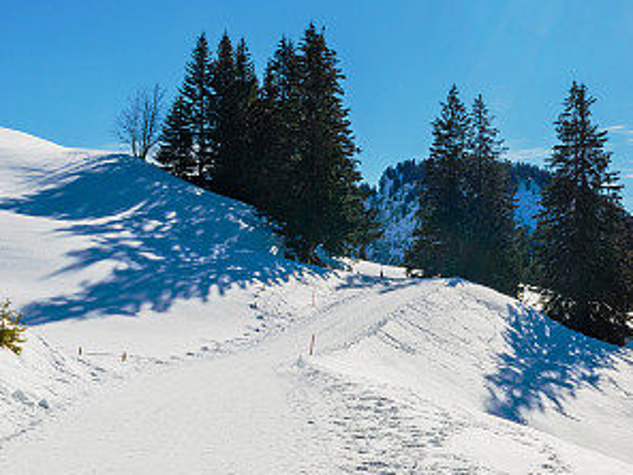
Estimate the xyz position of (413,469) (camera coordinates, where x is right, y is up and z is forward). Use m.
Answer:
(1.50, -3.42, 11.41)

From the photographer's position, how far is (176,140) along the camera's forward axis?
63490mm

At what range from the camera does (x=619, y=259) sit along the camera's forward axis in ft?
123

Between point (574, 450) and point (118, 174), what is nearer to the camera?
point (574, 450)

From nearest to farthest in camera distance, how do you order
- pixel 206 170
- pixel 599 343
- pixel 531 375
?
pixel 531 375
pixel 599 343
pixel 206 170

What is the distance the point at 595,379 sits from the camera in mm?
28136

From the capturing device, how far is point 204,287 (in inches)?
1544

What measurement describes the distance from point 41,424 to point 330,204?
35.9 m

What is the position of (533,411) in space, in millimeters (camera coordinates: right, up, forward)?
(6942, -5309, 23458)

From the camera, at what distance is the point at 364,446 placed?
12993 mm

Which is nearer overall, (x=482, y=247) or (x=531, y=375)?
(x=531, y=375)

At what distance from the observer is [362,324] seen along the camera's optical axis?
29.1 m

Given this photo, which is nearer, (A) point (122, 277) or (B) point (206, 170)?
(A) point (122, 277)

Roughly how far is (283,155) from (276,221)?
5.12 meters

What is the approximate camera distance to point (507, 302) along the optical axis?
34.6 m

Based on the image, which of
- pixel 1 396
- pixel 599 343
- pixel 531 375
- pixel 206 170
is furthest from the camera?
pixel 206 170

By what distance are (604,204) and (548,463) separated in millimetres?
27642

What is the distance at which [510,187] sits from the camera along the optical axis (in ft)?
182

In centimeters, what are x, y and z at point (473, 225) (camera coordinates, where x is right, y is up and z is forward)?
(1201, 129, 5365)

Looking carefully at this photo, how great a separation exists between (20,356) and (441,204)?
38.1m

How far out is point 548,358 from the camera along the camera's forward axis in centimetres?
2950

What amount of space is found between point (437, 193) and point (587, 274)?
1793 cm

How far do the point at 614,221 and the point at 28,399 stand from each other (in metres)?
30.6
